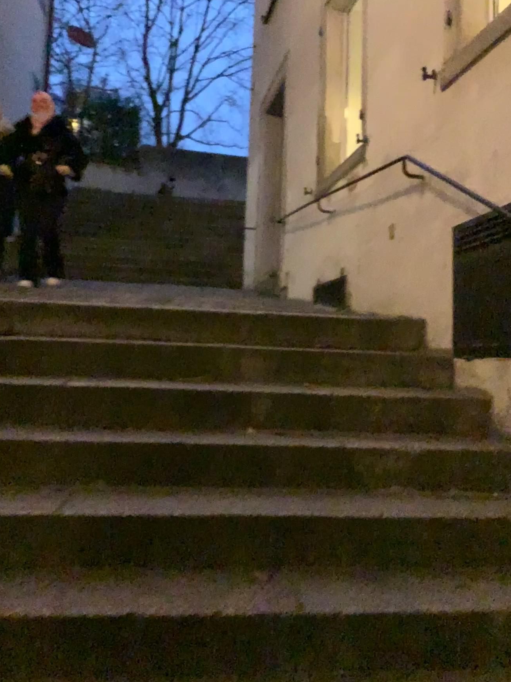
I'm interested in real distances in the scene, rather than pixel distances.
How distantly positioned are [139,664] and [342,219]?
354cm

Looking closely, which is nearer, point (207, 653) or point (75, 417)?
point (207, 653)

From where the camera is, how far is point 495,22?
260cm

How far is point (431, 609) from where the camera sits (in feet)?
5.54

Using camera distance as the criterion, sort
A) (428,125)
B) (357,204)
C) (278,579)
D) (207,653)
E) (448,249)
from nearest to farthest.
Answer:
(207,653) < (278,579) < (448,249) < (428,125) < (357,204)

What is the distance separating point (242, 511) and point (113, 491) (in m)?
0.42

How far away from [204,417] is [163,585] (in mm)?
824

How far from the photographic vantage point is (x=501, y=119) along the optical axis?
8.40ft

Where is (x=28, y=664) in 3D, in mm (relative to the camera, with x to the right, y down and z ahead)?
(-538, 765, 1509)

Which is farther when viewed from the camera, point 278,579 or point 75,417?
point 75,417

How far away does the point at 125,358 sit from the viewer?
9.07ft

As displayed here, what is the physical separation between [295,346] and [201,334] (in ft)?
1.50

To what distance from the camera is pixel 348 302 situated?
4.27 meters

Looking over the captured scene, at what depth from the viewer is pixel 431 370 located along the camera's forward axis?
289cm

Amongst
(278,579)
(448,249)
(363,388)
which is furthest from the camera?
(448,249)

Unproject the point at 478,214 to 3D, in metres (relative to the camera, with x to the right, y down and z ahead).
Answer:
(0.96, -0.55, 2.71)

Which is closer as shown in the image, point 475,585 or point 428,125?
point 475,585

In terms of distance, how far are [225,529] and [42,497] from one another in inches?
22.1

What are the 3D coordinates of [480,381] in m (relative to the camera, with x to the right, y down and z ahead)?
(0.94, 0.17, 2.64)

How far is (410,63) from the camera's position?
11.4ft

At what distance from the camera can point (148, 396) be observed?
2.52 metres

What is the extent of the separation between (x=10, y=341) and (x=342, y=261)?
8.27 feet

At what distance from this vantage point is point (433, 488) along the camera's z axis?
7.21 ft
